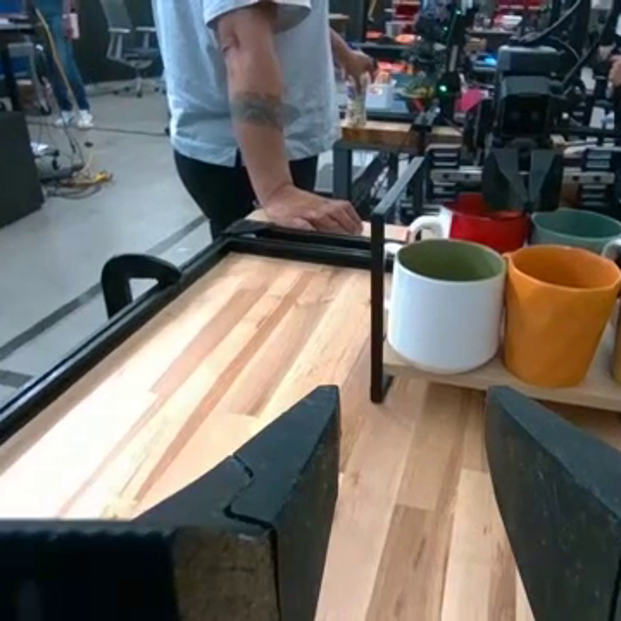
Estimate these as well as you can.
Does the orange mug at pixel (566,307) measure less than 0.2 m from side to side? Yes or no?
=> yes
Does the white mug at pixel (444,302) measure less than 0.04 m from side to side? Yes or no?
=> no
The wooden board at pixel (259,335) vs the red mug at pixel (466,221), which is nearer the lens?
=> The red mug is closest.
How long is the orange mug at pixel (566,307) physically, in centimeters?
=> I'd say 12.3 cm.
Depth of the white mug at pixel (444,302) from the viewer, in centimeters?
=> The depth is 44.5 cm.
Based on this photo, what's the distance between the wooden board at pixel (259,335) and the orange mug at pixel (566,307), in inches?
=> 13.2 in
